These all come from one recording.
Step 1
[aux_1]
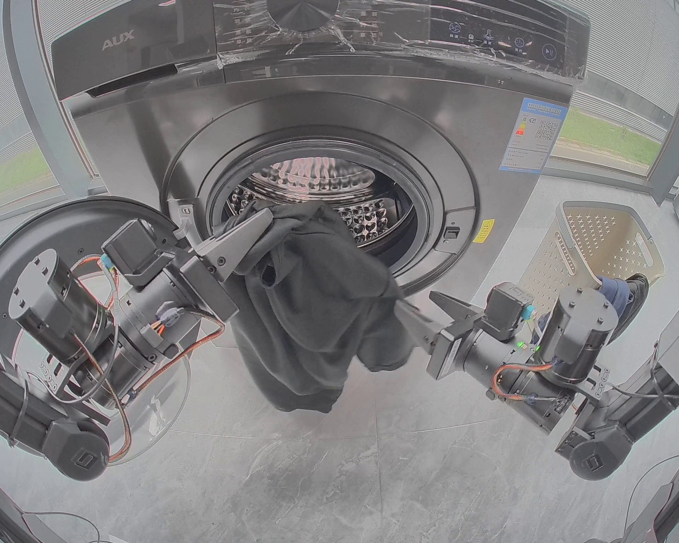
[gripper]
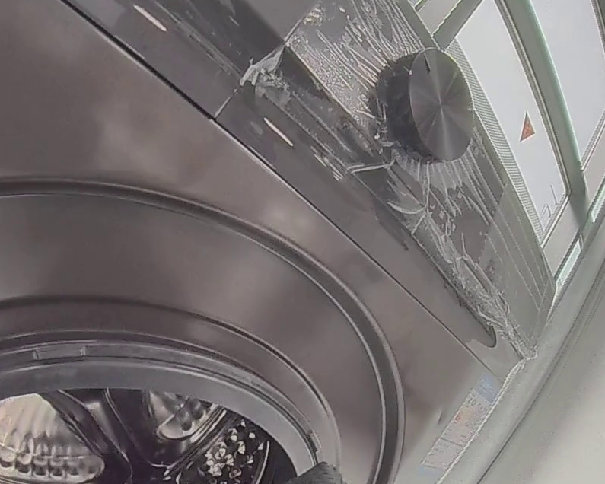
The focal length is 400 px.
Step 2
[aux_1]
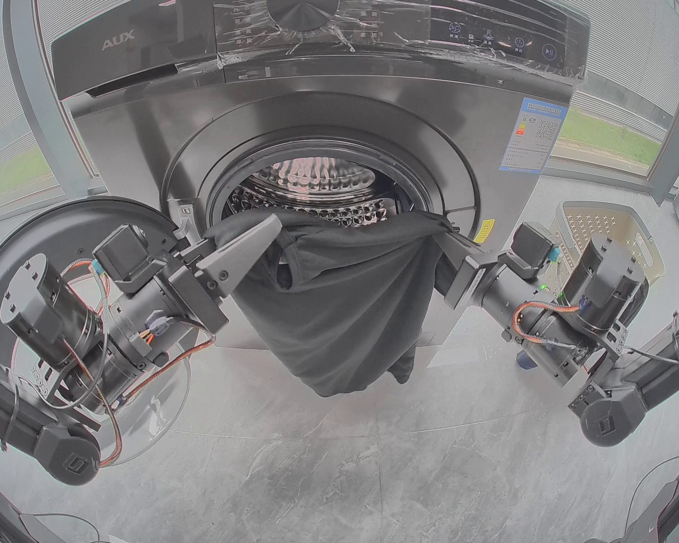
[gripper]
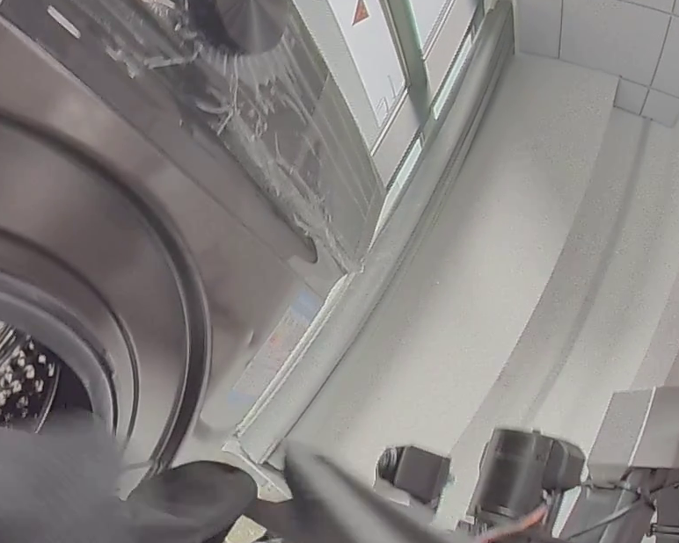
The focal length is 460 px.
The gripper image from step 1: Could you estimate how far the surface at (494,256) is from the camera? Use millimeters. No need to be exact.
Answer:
272 millimetres
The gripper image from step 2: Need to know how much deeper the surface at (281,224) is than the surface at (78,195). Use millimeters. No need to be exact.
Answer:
135 millimetres
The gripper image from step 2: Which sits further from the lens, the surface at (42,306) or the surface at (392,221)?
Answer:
The surface at (392,221)
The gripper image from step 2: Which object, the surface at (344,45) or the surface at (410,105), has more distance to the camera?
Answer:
The surface at (410,105)
